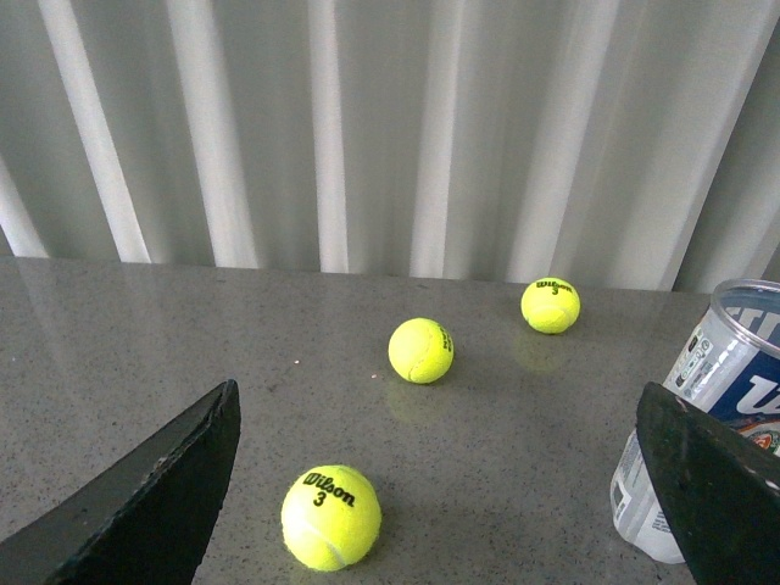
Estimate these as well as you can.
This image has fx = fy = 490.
* **vertical aim offset for the tennis ball at pixel (x=332, y=514), gripper frame:** down by 0.21 m
* **fingertip advance needed to reach the can at pixel (x=724, y=372):** 0.13 m
* **the tennis ball at pixel (x=332, y=514) offset left or right of the fingertips:** left by 0.05 m
